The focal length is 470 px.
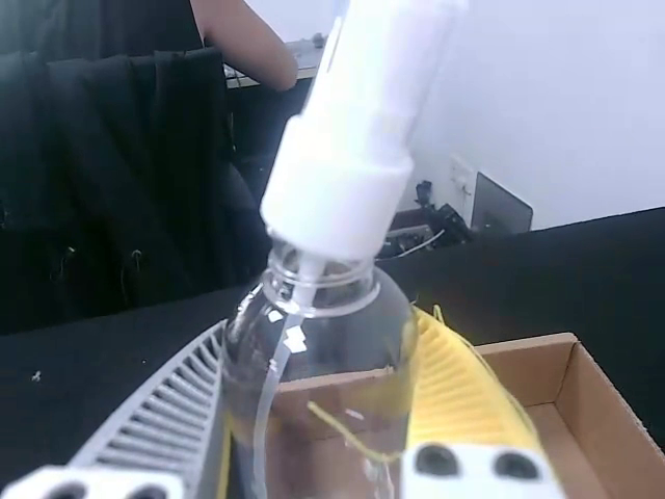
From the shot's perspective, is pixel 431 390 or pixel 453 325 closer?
pixel 431 390

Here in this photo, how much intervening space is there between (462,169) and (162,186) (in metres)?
1.164

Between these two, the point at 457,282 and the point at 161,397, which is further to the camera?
the point at 457,282

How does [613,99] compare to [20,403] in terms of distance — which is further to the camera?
[613,99]

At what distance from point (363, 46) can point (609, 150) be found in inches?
42.73

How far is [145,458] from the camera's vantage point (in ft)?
0.268

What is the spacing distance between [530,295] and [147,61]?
472 millimetres

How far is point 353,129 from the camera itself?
3.12 inches

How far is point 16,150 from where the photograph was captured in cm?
49.3

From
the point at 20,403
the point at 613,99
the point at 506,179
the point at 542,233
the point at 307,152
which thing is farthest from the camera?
the point at 506,179

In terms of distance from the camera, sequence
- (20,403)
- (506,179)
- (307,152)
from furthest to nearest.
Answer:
(506,179) > (20,403) > (307,152)

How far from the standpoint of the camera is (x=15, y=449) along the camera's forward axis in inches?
11.97

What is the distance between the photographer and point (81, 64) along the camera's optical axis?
0.508 meters

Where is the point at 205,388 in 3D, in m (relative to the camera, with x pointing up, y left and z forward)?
(-0.030, 0.024, 0.097)

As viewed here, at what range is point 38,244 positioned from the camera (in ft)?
1.775

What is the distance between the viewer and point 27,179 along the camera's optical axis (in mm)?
508

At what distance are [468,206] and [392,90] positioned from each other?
61.79 inches

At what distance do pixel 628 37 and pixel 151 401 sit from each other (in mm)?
1073

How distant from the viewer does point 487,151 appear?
139.3 centimetres

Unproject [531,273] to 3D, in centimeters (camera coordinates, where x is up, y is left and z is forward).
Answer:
(-2.8, -19.2, 43.1)

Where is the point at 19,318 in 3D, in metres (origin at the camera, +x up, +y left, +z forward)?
(-0.089, 0.359, 0.563)

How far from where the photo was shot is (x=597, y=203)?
40.74 inches

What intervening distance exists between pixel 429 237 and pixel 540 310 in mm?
1301
